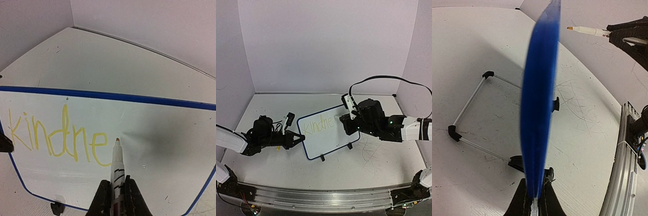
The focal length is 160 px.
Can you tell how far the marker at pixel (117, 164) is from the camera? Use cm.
10.4 centimeters
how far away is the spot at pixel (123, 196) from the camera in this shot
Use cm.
7.4 centimeters
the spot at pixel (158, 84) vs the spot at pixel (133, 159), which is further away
the spot at pixel (158, 84)
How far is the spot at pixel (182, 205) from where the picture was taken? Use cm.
18.4 centimeters
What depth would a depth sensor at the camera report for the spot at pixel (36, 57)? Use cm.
55.6 centimeters
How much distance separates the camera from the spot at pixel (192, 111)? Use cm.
12.9 centimeters
